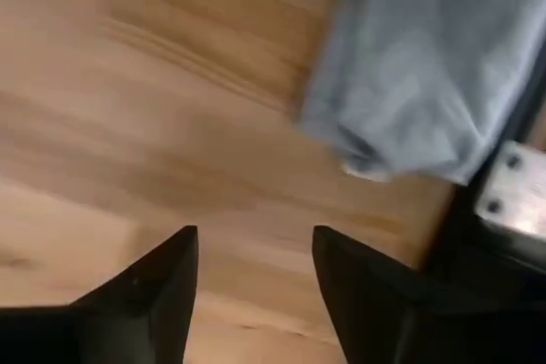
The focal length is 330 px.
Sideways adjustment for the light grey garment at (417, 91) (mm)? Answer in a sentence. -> I need to move sideways to line up with the light grey garment at (417, 91), and the move is 107 mm to the right.
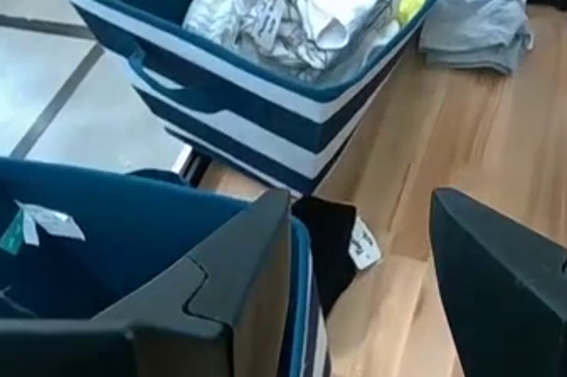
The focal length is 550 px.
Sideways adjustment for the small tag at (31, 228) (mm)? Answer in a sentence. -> I need to move sideways to line up with the small tag at (31, 228), and the move is 227 mm to the left.
